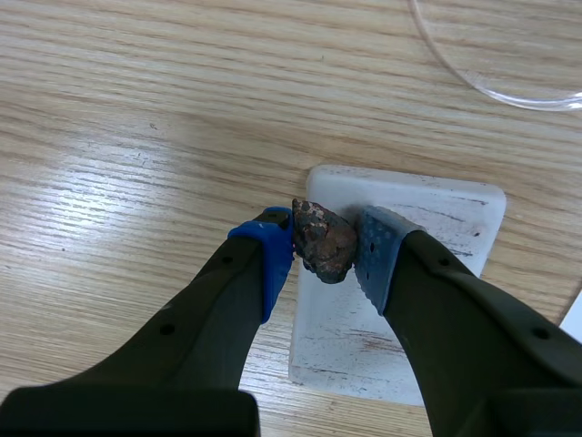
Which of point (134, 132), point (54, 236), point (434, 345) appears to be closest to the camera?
point (434, 345)

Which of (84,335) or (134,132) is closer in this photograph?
(134,132)

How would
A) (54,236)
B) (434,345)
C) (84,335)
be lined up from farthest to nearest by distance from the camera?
(84,335), (54,236), (434,345)

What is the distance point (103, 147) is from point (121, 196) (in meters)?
0.02

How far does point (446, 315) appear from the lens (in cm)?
9.2

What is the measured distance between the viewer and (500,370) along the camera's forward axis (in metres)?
0.07

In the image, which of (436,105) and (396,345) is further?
(396,345)

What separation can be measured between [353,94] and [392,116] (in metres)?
0.01

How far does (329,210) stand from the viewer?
0.13 m

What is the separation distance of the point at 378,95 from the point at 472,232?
0.173 feet

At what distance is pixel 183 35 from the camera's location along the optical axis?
111 millimetres

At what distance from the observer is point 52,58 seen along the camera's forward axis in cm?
12.0

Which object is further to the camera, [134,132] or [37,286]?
[37,286]

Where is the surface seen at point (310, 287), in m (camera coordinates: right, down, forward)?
(0.006, 0.023, 0.133)

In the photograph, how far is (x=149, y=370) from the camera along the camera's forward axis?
0.217 ft

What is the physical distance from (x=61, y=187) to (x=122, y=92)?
0.05 meters

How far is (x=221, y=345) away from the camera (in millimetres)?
88

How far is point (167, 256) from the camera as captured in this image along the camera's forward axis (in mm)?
151

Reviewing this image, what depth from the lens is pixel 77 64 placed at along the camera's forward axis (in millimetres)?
119

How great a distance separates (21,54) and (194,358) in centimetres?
12.2

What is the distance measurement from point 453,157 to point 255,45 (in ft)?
0.24

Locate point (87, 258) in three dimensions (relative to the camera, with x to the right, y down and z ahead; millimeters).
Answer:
(-92, 15, 158)

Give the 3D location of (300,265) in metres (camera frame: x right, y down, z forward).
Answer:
(0.002, 0.015, 0.132)
